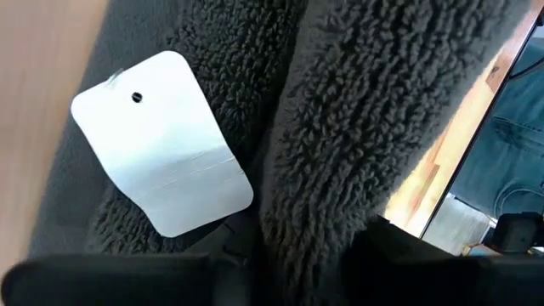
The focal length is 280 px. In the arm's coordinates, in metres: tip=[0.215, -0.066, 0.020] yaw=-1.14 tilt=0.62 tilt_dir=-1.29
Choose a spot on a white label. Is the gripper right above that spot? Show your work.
White label: at (144, 118)
Going straight down, the gripper lands at: (256, 172)
Offset right in the picture ≈ -0.046 m
Offset up in the picture ≈ 0.039 m
Picture right, in the arm's axes = (cos(yaw), sin(yaw)) = (cos(-1.14), sin(-1.14)) = (0.418, -0.909)
Picture up, in the arm's axes = (-sin(yaw), cos(yaw)) = (0.909, 0.418)
Move = offset right × picture right + offset up × picture up = -0.046 × (0.418, -0.909) + 0.039 × (0.909, 0.418) = (0.016, 0.058) m
Goal = tip + move = (0.215, -0.066) + (0.016, 0.058) = (0.231, -0.008) m
Length of the move = √(0.016² + 0.058²) = 0.060 m
Lined up (within 0.02 m)? 0.060 ≥ 0.02, so no
